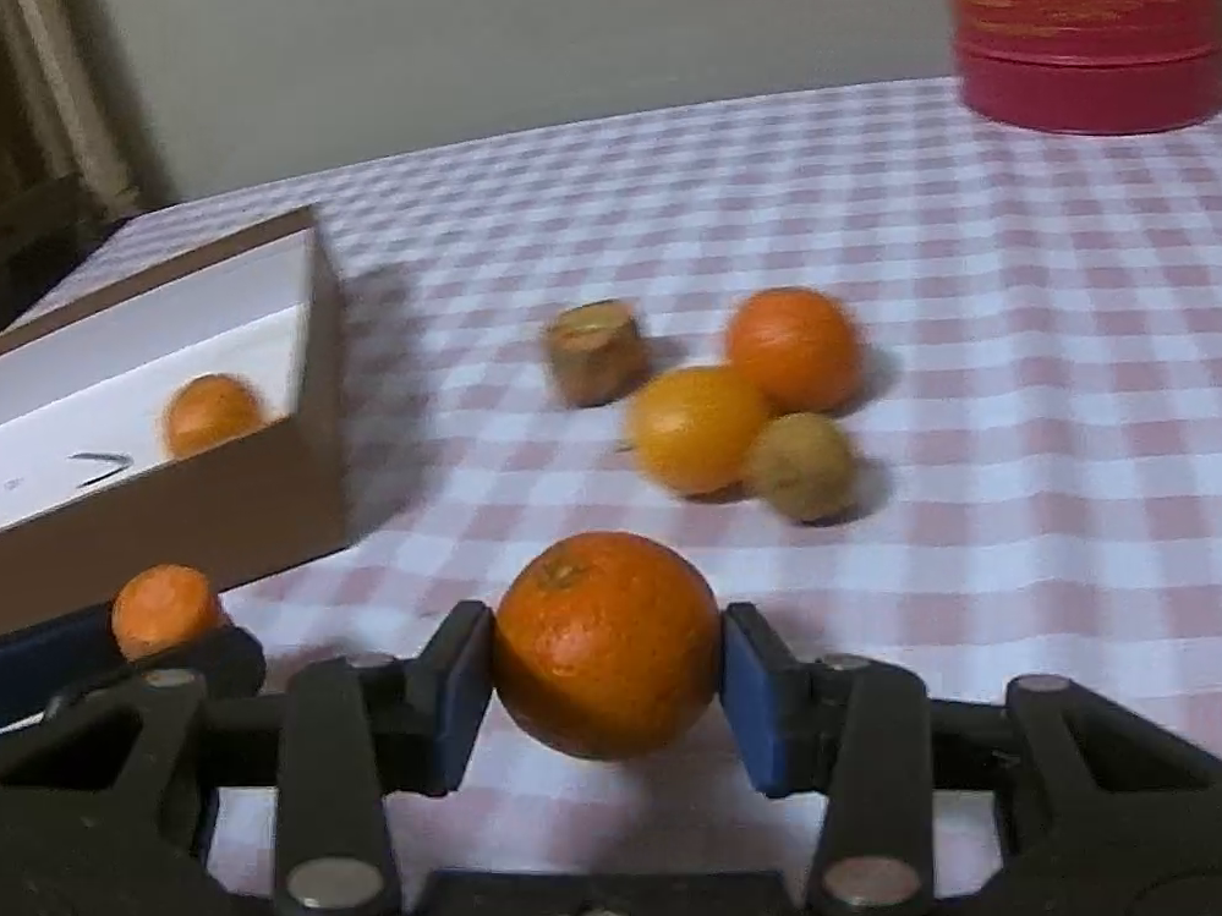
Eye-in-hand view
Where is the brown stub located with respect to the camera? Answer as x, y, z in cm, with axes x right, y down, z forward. (-0.3, -1.5, 27.5)
